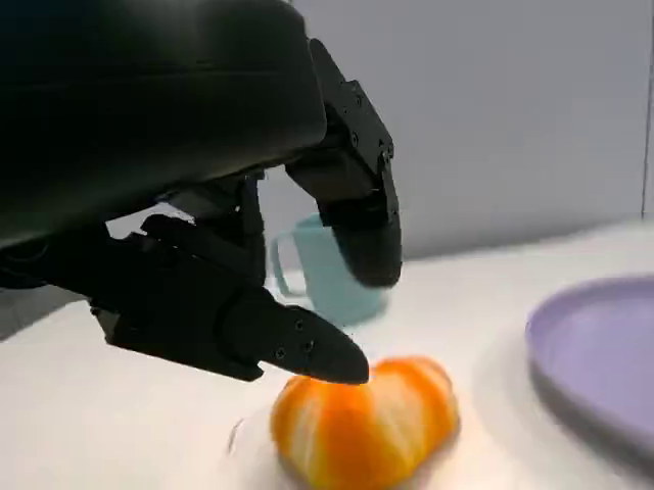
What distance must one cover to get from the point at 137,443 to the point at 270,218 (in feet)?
1.059

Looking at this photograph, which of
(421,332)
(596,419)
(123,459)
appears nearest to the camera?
(596,419)

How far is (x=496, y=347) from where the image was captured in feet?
0.944

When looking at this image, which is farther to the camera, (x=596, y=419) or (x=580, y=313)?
(x=580, y=313)

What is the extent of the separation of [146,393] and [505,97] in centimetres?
46.8

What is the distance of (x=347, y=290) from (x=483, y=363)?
12.1 cm

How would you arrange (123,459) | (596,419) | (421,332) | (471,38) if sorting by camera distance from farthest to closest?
(471,38) > (421,332) > (123,459) > (596,419)

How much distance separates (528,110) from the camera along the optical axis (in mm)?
453

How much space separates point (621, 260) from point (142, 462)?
43.2 cm

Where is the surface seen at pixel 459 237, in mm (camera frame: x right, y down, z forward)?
(162, -12, 514)

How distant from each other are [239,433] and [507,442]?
155mm

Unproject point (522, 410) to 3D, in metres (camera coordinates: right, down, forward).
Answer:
(0.107, 0.093, 0.224)

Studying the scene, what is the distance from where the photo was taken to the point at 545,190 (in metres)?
0.475

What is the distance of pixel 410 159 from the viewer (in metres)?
0.498

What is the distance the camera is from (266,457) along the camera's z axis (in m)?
0.225

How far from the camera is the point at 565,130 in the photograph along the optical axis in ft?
1.481

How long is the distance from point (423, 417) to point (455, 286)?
22.2cm

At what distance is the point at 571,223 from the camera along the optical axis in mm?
480

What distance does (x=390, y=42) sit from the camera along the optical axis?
0.458 metres

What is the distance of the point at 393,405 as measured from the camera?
193 millimetres

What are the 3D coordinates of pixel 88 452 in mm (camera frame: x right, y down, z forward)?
(-161, 137, 262)

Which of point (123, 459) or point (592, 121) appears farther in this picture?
point (592, 121)

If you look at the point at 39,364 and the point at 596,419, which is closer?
the point at 596,419
